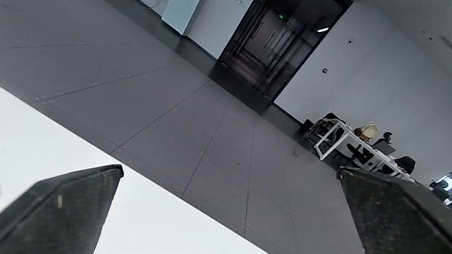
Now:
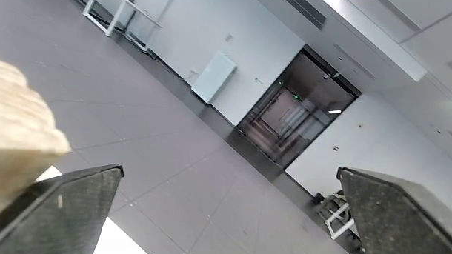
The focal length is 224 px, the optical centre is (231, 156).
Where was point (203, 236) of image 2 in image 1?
[198, 171]
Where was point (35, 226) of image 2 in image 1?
on the gripper
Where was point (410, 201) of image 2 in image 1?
on the gripper
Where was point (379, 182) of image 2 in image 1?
on the gripper
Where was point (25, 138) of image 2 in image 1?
out of view
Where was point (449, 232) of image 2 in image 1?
on the gripper
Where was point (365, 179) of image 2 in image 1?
on the gripper
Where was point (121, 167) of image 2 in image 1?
on the gripper
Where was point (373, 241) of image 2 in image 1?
on the gripper
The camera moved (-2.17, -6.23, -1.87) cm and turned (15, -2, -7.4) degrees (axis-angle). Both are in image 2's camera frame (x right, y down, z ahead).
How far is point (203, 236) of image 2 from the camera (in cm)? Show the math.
Match in image 1: (198, 171)
Lens distortion: small
Without the rotation = (198, 171) rotated by (-15, 2, 7.4) degrees = (199, 228)
Shift in y = 228 − 236 = -8 px, too small to triangulate
Depth ≈ 154.8 cm
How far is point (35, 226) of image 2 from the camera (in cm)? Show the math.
Match in image 1: it moves with the camera, so can't triangulate
Depth ≈ 5.2 cm
